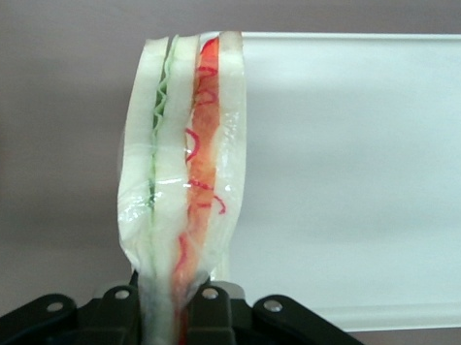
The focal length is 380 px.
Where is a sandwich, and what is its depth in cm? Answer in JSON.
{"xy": [183, 168], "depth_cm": 14.2}
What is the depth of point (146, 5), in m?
0.267
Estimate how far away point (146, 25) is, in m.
0.271
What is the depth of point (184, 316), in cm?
12.2
